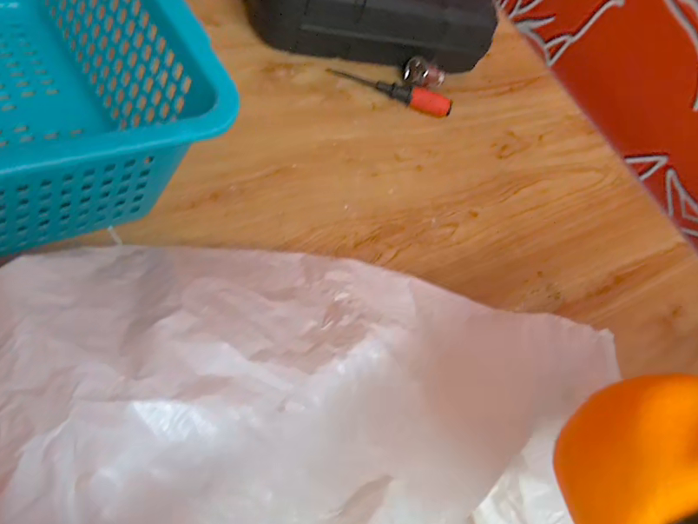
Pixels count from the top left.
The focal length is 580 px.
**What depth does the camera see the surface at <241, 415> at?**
About 205 millimeters from the camera.

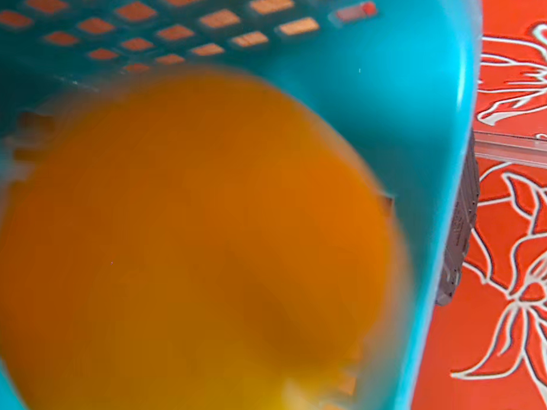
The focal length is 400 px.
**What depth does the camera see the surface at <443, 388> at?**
About 642 millimeters from the camera.

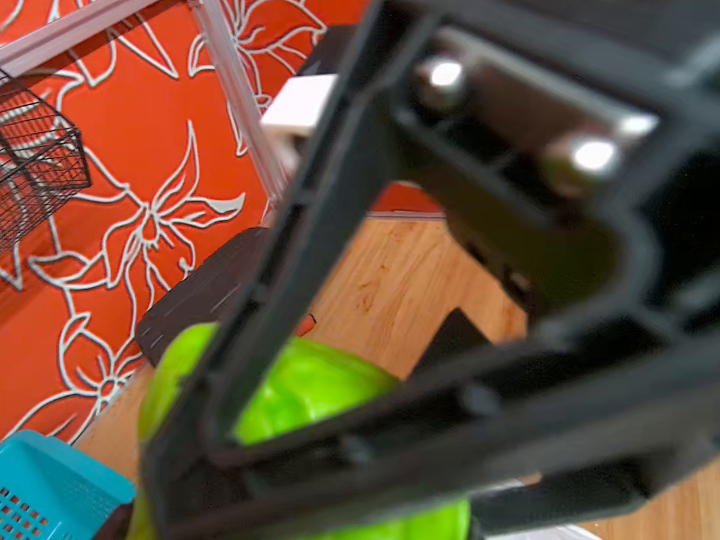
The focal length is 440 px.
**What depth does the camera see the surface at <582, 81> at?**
About 55 millimeters from the camera.

